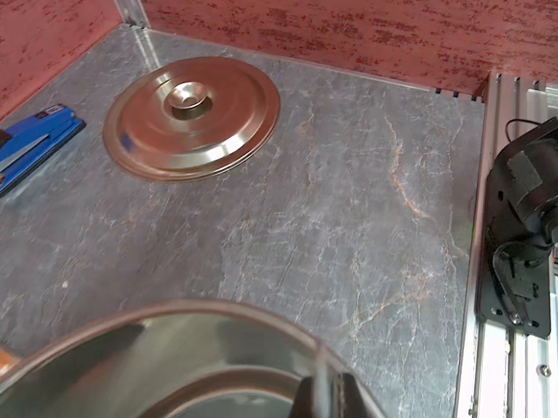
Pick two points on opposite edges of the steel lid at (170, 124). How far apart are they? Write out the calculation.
Actual size ≈ 26.3 cm
Edge pixels: (104, 141), (278, 97)
Size in the image = √((278 - 104)² + (141 - 97)²) = 179 px
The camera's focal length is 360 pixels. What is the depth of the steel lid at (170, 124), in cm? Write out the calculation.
Depth = focal length × actual size / size in the image = 360 × 26.3 / 179 = 52.9 cm
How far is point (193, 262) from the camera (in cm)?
41.4
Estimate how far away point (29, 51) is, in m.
0.600
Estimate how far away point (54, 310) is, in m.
0.383
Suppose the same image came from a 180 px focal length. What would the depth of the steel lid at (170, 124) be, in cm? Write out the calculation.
Depth = focal length × actual size / size in the image = 180 × 26.3 / 179 = 26.4 cm
